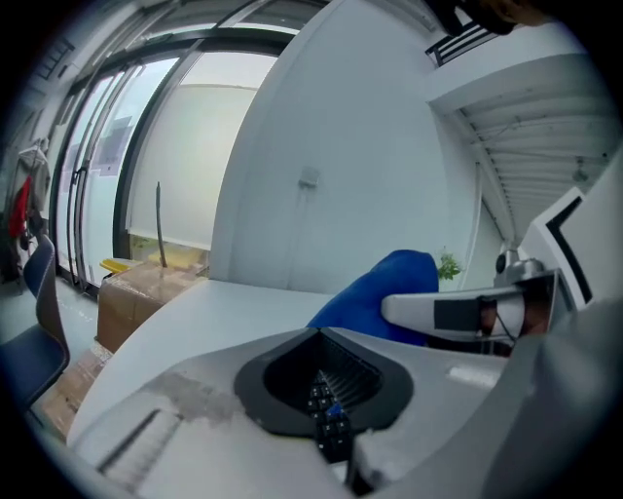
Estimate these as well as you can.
[request] camera to the cloth located at (380,292) distance pls
[reply] 11.9 centimetres.
[request] So is the spot at pixel (286,117) further from the camera than 100 centimetres, would you say? (Y/N)
[reply] N.
[request] Compute the depth of the spot at pixel (378,292) in camera coordinates.
[reply] 11.9 centimetres.
[request] Estimate how far from the lens the spot at pixel (271,198) is.
[reply] 60.2 centimetres.
[request] Is the spot at pixel (392,310) further away from the camera than the spot at pixel (205,326)? (Y/N)
[reply] N.
[request] Please report the distance between the lens and the spot at pixel (308,205).
[reply] 65.7 centimetres.
[request] I want to know how far the spot at pixel (423,230) is from the camera.
[reply] 89.8 centimetres.
[request] Distance, the spot at pixel (423,230) to the spot at pixel (308,205)?
[reply] 84.5 centimetres.
